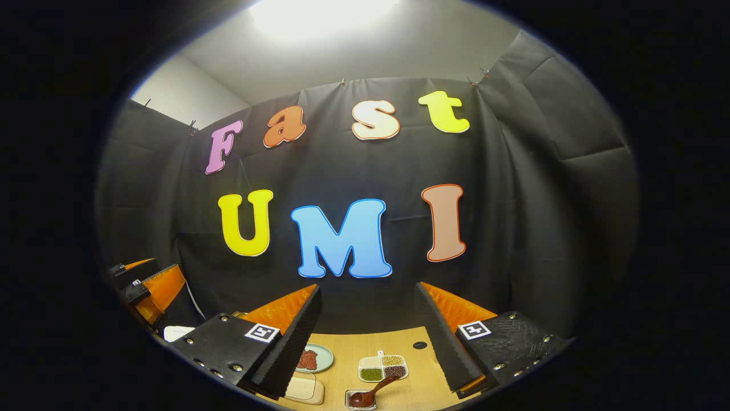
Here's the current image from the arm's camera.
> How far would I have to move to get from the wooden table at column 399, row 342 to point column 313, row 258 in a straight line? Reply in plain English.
Straight-line distance, the wooden table at column 399, row 342 to point column 313, row 258: 48.6 centimetres.
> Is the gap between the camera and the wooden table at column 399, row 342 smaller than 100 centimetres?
yep
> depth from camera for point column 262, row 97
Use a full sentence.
From where the picture was taken, point column 262, row 97 is about 151.1 centimetres away.
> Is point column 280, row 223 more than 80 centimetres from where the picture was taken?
nope
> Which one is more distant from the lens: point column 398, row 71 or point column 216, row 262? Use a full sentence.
Seen from the camera, of point column 398, row 71 and point column 216, row 262 the further one is point column 398, row 71.
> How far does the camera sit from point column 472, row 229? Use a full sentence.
Relative to the camera, point column 472, row 229 sits at a depth of 56.7 centimetres.
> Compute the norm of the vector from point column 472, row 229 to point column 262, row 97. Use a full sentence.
Point column 262, row 97 lies at a distance from point column 472, row 229 of about 244.9 centimetres.
